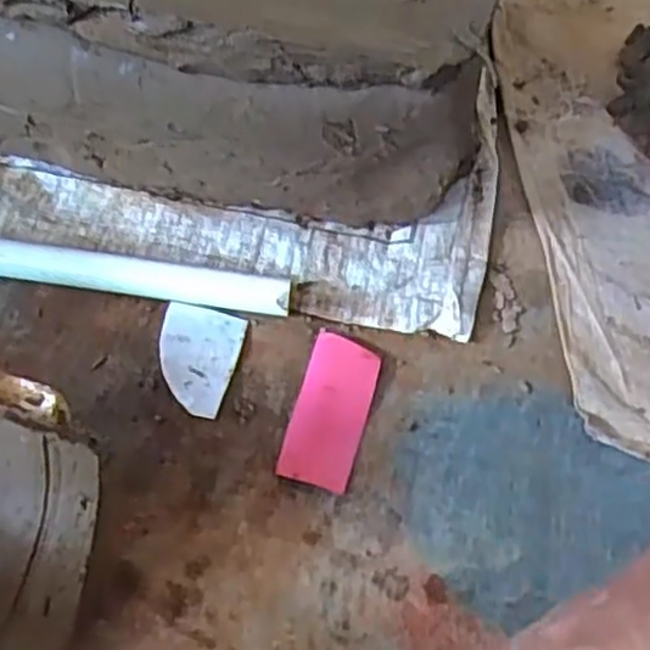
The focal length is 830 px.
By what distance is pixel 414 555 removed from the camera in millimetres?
483

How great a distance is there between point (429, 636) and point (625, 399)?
0.205 metres

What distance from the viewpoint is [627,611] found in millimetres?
280

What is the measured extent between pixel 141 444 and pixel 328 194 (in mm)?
218

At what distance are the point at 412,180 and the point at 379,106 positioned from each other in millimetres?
75

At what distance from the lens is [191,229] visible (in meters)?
0.601

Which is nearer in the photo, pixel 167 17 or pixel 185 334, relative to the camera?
pixel 167 17

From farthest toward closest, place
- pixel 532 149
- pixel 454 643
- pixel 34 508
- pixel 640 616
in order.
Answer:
pixel 532 149
pixel 454 643
pixel 34 508
pixel 640 616

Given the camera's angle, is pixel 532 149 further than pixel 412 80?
Yes

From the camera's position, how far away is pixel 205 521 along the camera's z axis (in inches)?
18.88

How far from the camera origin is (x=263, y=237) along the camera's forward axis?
60.6cm

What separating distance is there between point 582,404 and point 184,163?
12.36 inches

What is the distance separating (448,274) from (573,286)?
3.64 inches

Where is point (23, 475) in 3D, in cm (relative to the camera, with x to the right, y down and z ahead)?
(-14.9, 7.4, 41.1)

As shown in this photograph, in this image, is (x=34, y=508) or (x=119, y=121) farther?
(x=119, y=121)

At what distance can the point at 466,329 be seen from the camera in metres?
0.569

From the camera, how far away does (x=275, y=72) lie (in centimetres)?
49.8

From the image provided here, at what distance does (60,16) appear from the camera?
0.509 m

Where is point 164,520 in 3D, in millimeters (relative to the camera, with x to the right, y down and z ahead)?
(-91, 110, 477)

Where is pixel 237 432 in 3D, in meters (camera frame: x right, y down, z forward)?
(-0.054, 0.065, 0.514)

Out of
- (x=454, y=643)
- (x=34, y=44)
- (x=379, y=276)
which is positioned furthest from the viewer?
(x=379, y=276)

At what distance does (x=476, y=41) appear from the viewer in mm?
501

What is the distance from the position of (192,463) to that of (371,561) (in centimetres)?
11.7
